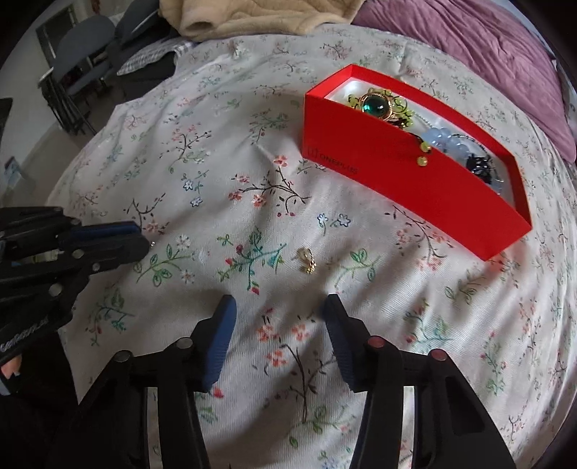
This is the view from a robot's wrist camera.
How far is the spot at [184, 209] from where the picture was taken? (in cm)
roughly 15.1 centimeters
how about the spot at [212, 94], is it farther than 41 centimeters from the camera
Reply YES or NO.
NO
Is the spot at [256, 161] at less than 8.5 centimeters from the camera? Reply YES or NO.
NO
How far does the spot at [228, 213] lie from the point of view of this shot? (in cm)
roughly 14.4 centimeters
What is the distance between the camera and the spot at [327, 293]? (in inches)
roughly 4.8 inches
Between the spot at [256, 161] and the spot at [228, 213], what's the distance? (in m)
roughly 0.049 meters
